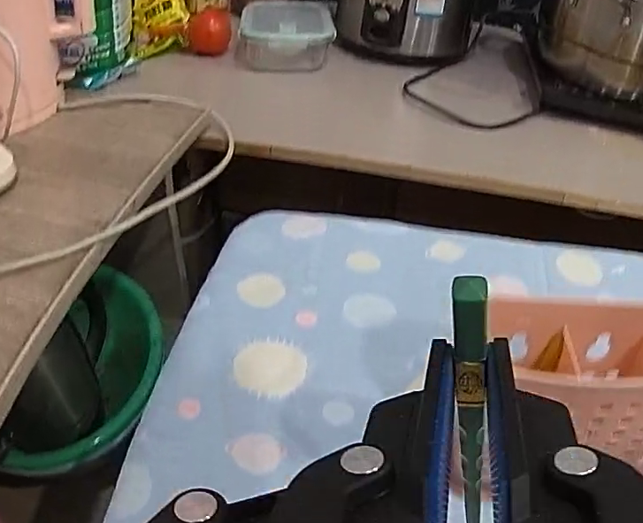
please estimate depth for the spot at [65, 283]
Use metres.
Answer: 0.413 m
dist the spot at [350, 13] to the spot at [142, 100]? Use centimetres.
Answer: 37.9 cm
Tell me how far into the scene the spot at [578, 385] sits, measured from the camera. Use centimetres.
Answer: 25.5 cm
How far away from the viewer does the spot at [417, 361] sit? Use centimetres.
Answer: 45.2 cm
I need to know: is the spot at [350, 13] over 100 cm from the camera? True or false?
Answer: false
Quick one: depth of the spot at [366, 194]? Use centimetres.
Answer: 72.7 cm
